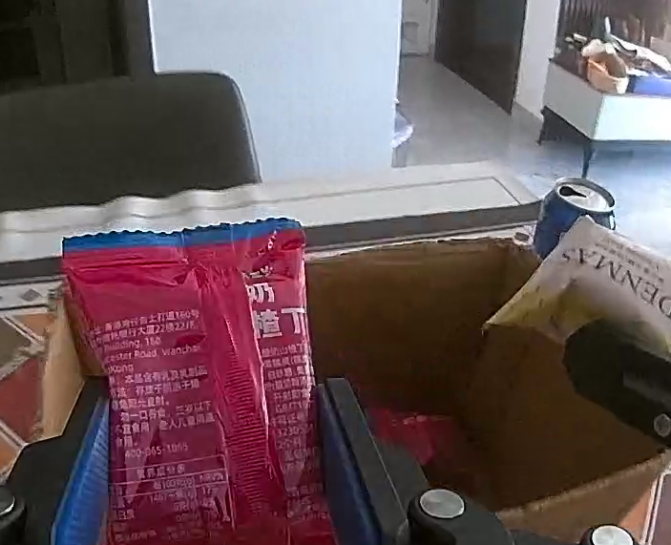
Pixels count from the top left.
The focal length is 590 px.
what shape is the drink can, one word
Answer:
cylindrical
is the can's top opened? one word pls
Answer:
yes
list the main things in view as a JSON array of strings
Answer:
["red packet", "cardboard box", "blue can", "pale packet", "chair", "table", "gripper"]
distance from camera to the spot at 287,102?
Answer:
about 136.6 cm
the depth at the spot at 253,188?
Answer:
about 62.2 cm
From where the camera sits, does the open cardboard box seen at 410,322 lie nearer than the red snack packet seen at 201,408?
Answer:
nope
